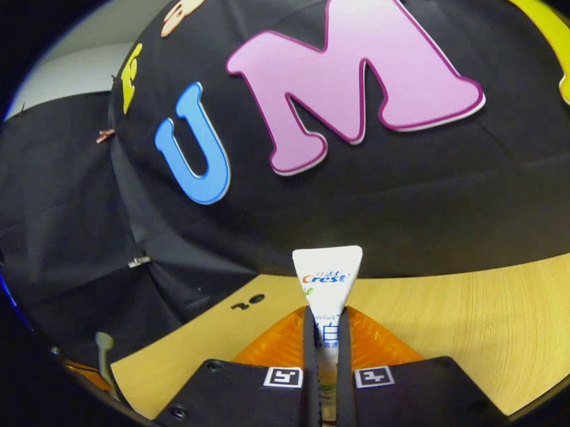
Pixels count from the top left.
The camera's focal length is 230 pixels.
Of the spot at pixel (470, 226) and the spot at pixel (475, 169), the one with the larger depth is the spot at pixel (470, 226).
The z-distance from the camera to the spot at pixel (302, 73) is 28 cm.
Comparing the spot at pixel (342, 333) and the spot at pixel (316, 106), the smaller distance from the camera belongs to the spot at pixel (342, 333).
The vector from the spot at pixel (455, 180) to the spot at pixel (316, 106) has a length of 24 cm.
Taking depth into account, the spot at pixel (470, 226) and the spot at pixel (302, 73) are 37 cm apart.
